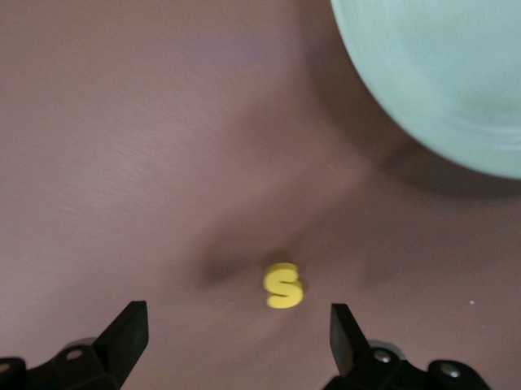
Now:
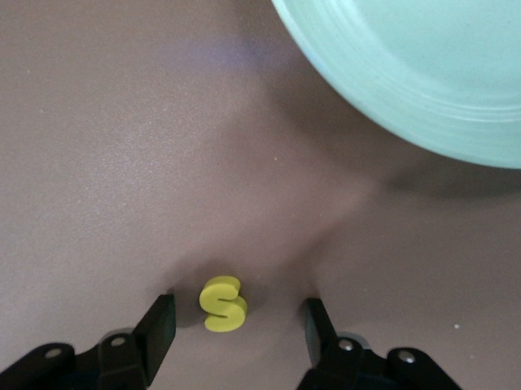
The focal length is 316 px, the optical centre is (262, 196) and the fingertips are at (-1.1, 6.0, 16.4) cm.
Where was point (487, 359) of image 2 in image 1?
[495, 329]
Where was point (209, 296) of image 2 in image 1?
[272, 279]
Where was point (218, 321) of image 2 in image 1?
[279, 299]
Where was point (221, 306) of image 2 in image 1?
[282, 287]
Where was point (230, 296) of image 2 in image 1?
[290, 279]
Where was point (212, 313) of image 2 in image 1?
[274, 293]
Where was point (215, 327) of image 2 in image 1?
[276, 305]
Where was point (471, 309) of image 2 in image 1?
[483, 289]
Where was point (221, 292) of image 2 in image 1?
[282, 276]
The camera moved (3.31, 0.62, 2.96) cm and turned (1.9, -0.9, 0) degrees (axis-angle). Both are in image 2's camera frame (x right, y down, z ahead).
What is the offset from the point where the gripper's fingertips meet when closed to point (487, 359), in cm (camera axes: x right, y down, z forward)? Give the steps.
In image 1: (495, 329)
Lens distortion: small, but the parallax is too slight for a reliable depth
Depth ≈ 15.1 cm
Right of the camera ≈ 10.9 cm
Down from the camera ≈ 7.9 cm
Offset = (right, down, depth) − fingertips = (10.9, 7.9, 15.1) − (-1.1, 6.0, 16.4) = (12.0, 1.9, -1.3) cm
Is that point where the fingertips would close? no
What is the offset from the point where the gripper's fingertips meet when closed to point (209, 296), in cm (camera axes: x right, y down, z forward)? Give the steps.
In image 1: (272, 279)
Lens distortion: small
Without the rotation = (272, 279) rotated by (-1.9, 0.9, 0) degrees = (277, 290)
Disparity in x = 277 − 209 = 68 px
Pixels from centre = 277 − 262 = 15 px
Depth = (focal length × move right − pixels from centre × move ahead) / disparity = (316 × 3.31 − 15 × 2.96) / 68 = (1045.96 − 44.4) / 68 = 1001.56 / 68 = 14.7 cm
Right of the camera = (x − centre x) × depth / focal length = (209 − 262) × 14.7 / 316 = -2.5 cm
Down from the camera = (y − centre y) × depth / focal length = (296 − 196) × 14.7 / 316 = 4.7 cm
Offset = (right, down, depth) − fingertips = (-2.5, 4.7, 14.7) − (-1.1, 6.0, 16.4) = (-1.4, -1.3, -1.7) cm
Is that point where the fingertips would close? maybe
